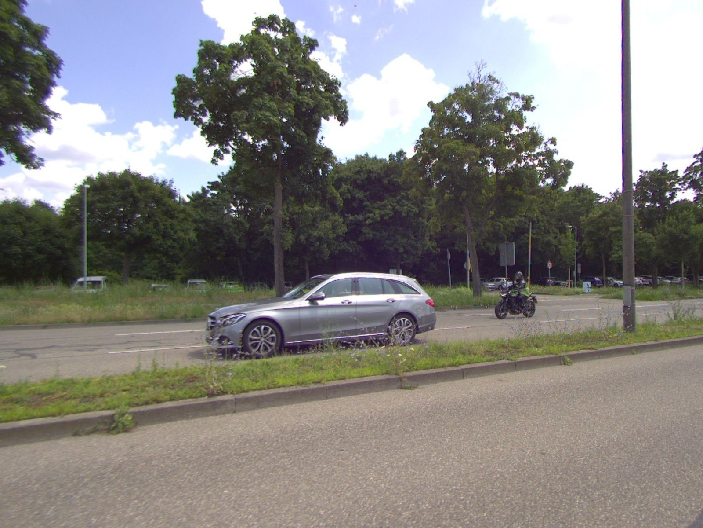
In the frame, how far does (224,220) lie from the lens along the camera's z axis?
37914 mm

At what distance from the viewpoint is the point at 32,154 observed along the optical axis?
666 inches

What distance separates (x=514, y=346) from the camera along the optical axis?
696 cm

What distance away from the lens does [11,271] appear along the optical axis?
3618 cm

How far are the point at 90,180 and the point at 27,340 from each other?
78.8 feet

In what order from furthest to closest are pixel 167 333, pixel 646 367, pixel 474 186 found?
pixel 474 186 > pixel 167 333 > pixel 646 367

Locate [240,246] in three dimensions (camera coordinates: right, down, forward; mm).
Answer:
(-10232, -1538, 40964)

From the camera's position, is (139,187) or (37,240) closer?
(139,187)

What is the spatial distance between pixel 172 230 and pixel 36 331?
23.0 m

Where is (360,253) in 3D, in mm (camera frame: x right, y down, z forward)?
(953, -1043, 42983)

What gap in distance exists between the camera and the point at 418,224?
43.4 metres

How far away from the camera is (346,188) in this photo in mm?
43560

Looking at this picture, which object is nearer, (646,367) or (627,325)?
(646,367)

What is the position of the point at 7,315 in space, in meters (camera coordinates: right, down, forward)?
(-10.37, 1.51, 13.87)

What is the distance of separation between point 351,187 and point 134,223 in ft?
66.7

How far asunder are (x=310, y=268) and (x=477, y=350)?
131 ft

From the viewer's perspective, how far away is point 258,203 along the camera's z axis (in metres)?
40.2

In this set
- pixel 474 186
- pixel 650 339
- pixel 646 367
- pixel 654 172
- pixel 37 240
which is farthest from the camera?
pixel 654 172

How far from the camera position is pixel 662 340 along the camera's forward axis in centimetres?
808

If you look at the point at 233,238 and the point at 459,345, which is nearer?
the point at 459,345

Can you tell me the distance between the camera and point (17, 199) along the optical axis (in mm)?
35011

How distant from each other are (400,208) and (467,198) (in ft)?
63.4

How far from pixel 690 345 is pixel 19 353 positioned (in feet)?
41.3
